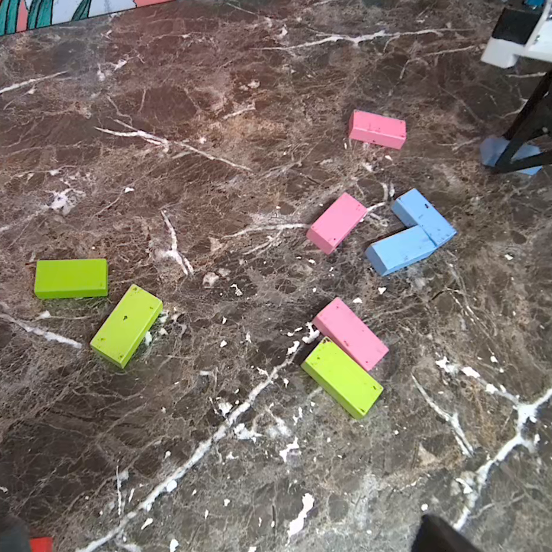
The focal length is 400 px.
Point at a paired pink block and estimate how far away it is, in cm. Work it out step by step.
Location: (333, 321)
Endpoints: (324, 309), (377, 362)
Size in the image = sqrt((377 - 324)^2 + (362 - 309)^2) = 75 px
Real size: about 6.1 cm
Distance from the camera = focal length * real size / size in the image = 400 * 6.1 / 75 = 32.5 cm
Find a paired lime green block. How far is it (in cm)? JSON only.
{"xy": [330, 365], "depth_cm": 32.5}
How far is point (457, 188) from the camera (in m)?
0.441
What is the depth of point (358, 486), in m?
0.305
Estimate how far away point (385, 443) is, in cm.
32.0
